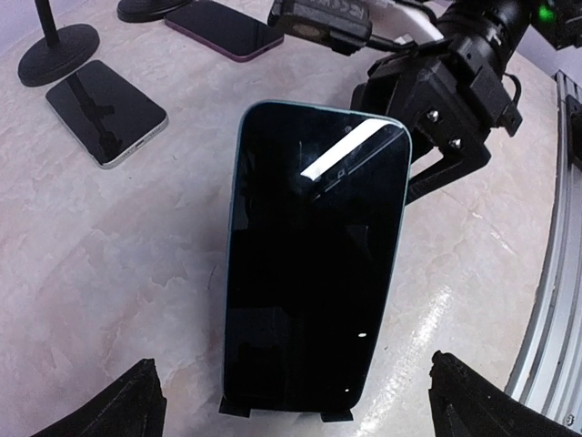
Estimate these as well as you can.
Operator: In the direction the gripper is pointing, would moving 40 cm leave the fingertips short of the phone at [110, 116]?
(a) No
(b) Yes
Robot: (a) No
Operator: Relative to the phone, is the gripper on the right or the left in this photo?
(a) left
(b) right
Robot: (b) right
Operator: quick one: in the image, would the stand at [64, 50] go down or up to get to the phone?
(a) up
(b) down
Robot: (b) down
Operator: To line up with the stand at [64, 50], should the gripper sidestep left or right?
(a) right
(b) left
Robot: (b) left
